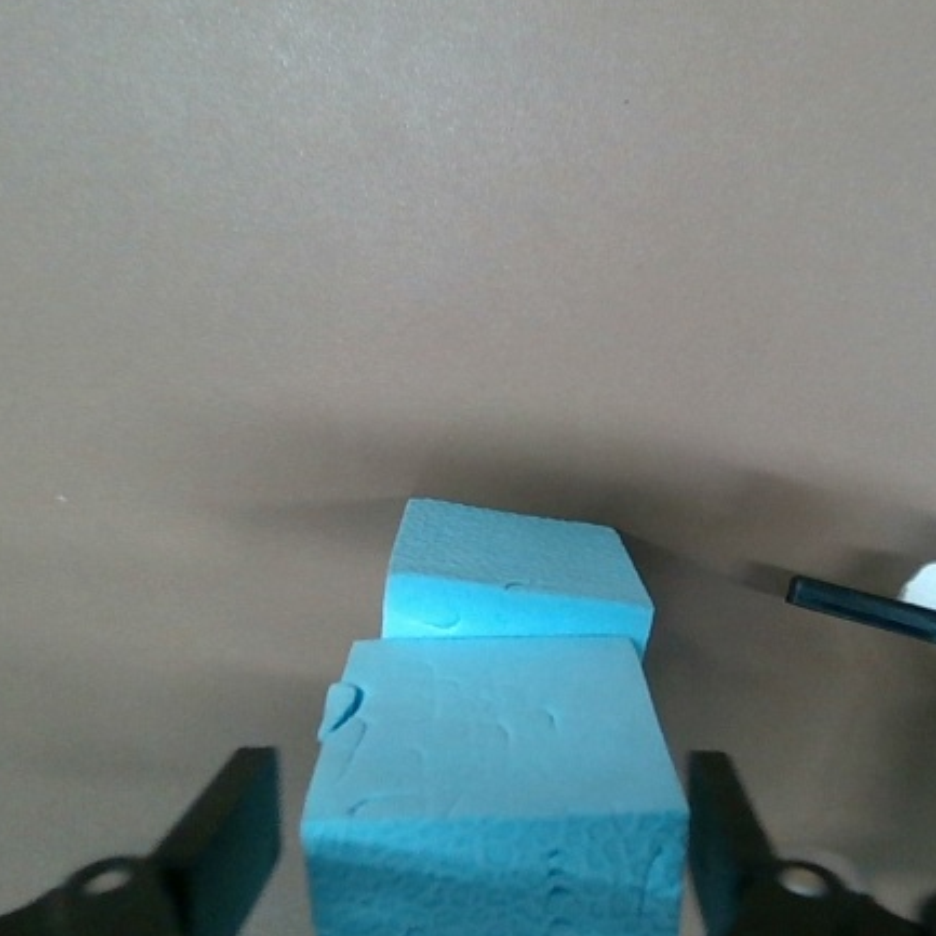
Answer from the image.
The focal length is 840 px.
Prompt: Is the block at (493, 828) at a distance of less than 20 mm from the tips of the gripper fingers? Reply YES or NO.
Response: NO

